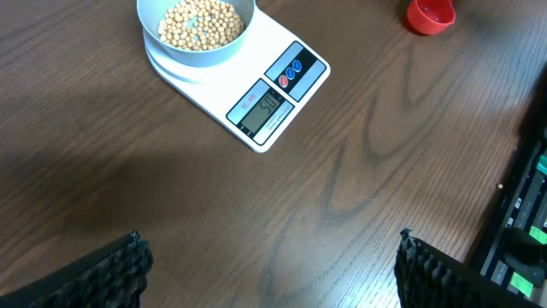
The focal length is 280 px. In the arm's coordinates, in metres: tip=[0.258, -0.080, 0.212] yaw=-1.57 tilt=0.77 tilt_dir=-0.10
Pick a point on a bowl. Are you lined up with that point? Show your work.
Bowl: pixel (150, 20)
Spot straight below the gripper: (255, 246)
Gap right in the image ≈ -0.121 m
Gap up in the image ≈ 0.229 m
Image right, in the arm's axes = (cos(yaw), sin(yaw)) = (cos(-1.57), sin(-1.57)) = (0.001, -1.000)
Image up, in the arm's axes = (-sin(yaw), cos(yaw)) = (1.000, 0.001)
Move = gap right × image right + gap up × image up = -0.121 × (0.001, -1.000) + 0.229 × (1.000, 0.001) = (0.229, 0.121) m
Target = tip + move = (0.258, -0.080) + (0.229, 0.121) = (0.487, 0.041) m
Distance to move = √(0.229² + 0.121²) = 0.259 m
Lined up (within 0.02 m)? 0.259 ≥ 0.02, so no
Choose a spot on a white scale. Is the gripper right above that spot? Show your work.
White scale: pixel (236, 89)
Spot straight below the gripper: (255, 246)
Gap right in the image ≈ -0.029 m
Gap up in the image ≈ 0.177 m
Image right, in the arm's axes = (cos(yaw), sin(yaw)) = (cos(-1.57), sin(-1.57)) = (0.001, -1.000)
Image up, in the arm's axes = (-sin(yaw), cos(yaw)) = (1.000, 0.001)
Move = gap right × image right + gap up × image up = -0.029 × (0.001, -1.000) + 0.177 × (1.000, 0.001) = (0.177, 0.029) m
Target = tip + move = (0.258, -0.080) + (0.177, 0.029) = (0.435, -0.051) m
Distance to move = √(0.177² + 0.029²) = 0.179 m
Lined up (within 0.02 m)? 0.179 ≥ 0.02, so no
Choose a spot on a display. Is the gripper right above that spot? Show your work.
Display: pixel (265, 108)
Spot straight below the gripper: (255, 246)
Gap right in the image ≈ 0.007 m
Gap up in the image ≈ 0.157 m
Image right, in the arm's axes = (cos(yaw), sin(yaw)) = (cos(-1.57), sin(-1.57)) = (0.001, -1.000)
Image up, in the arm's axes = (-sin(yaw), cos(yaw)) = (1.000, 0.001)
Move = gap right × image right + gap up × image up = 0.007 × (0.001, -1.000) + 0.157 × (1.000, 0.001) = (0.157, -0.007) m
Target = tip + move = (0.258, -0.080) + (0.157, -0.007) = (0.415, -0.087) m
Distance to move = √(0.157² + (-0.007)²) = 0.157 m
Lined up (within 0.02 m)? 0.157 ≥ 0.02, so no
